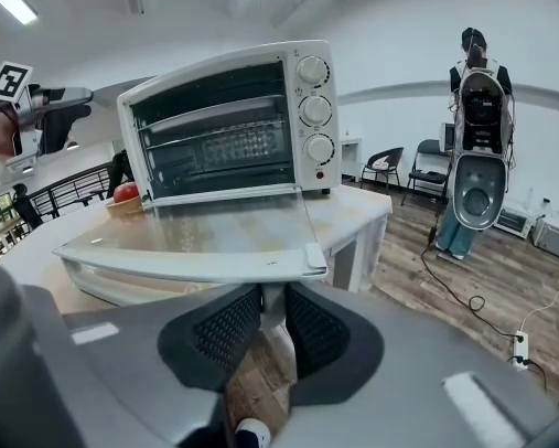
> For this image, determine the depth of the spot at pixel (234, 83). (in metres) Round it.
0.23
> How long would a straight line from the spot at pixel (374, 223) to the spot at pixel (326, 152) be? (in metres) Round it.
0.14
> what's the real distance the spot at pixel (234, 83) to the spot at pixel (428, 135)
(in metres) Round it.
2.51
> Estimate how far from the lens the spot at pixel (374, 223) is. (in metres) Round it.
0.26
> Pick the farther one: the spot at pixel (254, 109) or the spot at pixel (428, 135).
spot at pixel (428, 135)
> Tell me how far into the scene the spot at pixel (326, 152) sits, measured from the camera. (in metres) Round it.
0.25
